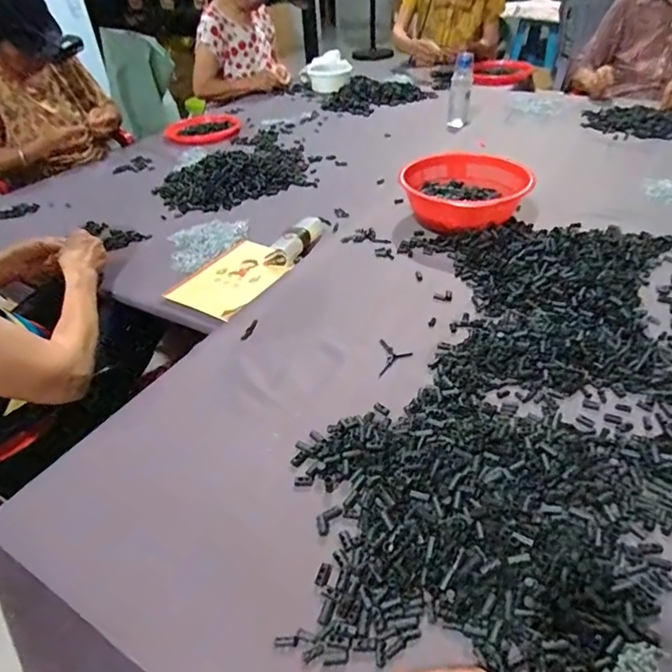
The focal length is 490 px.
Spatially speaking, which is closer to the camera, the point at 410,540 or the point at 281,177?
the point at 410,540

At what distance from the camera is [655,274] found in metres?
0.792

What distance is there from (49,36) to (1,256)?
90.1cm

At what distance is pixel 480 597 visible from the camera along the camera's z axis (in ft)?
1.324

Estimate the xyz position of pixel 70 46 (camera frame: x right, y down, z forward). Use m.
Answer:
(-0.708, -0.771, 1.316)

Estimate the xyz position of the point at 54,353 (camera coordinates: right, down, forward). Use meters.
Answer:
(-0.369, 0.024, 0.647)

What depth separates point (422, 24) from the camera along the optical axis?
90.52 inches

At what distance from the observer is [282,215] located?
109.7 cm

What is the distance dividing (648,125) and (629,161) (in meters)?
0.350

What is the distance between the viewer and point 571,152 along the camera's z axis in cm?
119.7

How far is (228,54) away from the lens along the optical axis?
6.711 ft

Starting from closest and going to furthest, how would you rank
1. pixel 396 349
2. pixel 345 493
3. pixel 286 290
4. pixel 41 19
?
pixel 345 493 → pixel 396 349 → pixel 286 290 → pixel 41 19

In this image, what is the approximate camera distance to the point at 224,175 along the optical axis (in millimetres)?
1183

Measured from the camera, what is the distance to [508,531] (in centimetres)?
43.6

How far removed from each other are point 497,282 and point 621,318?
0.179m

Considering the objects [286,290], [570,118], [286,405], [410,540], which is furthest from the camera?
[570,118]

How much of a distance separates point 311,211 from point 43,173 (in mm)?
923

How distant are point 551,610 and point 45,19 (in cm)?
175.2

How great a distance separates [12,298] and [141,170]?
2.131ft

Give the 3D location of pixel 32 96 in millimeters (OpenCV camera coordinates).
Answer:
(-896, -705, 1456)

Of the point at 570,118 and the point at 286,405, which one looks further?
the point at 570,118

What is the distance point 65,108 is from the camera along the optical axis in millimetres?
1549

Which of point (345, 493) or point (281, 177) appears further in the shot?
point (281, 177)
